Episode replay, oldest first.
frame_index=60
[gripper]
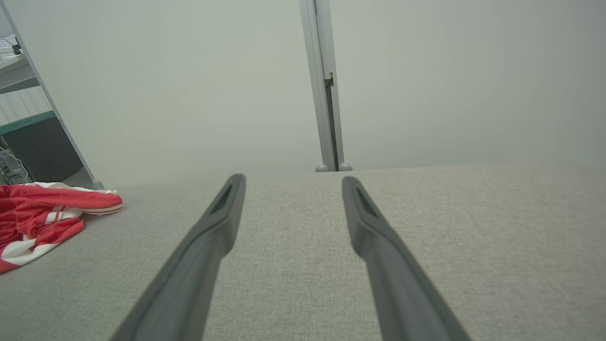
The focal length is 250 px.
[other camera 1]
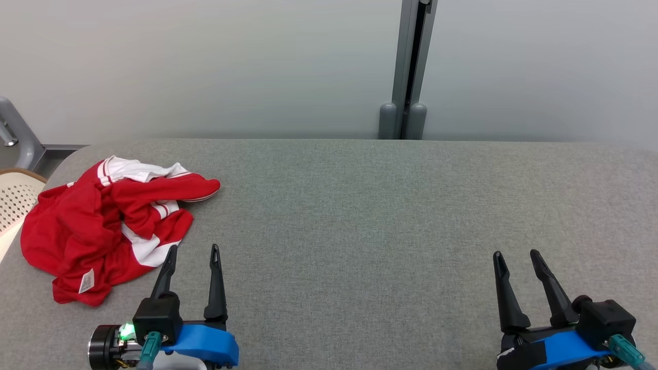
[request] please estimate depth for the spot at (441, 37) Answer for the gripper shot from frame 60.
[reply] approx. 52.8 cm
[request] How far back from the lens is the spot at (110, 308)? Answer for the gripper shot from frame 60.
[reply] approx. 23.2 cm
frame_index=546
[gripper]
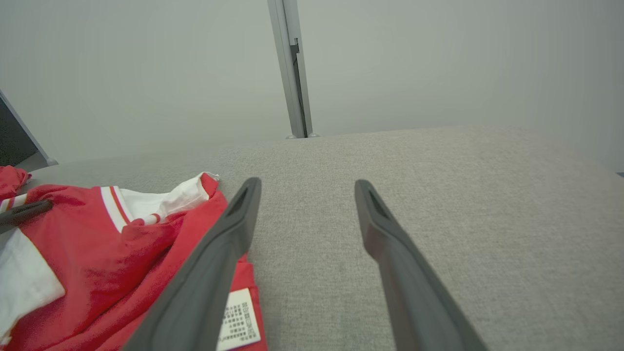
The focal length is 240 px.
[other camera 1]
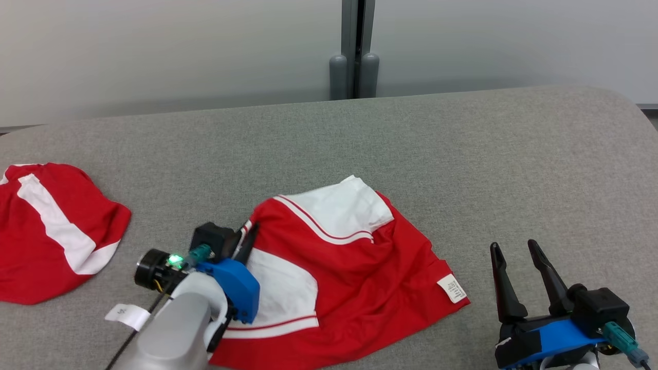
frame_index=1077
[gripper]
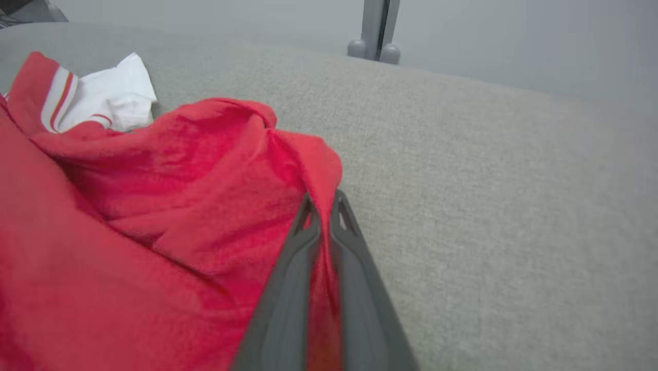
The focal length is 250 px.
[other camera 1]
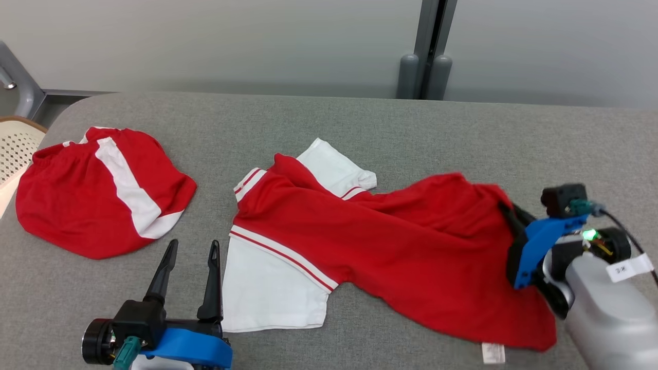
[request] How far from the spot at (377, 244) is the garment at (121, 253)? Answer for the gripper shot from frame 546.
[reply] approx. 19.8 cm
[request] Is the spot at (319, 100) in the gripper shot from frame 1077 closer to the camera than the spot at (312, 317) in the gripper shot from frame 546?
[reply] no
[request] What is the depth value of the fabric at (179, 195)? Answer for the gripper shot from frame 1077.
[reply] approx. 14.0 cm
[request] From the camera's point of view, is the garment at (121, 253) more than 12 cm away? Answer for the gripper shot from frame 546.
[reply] yes
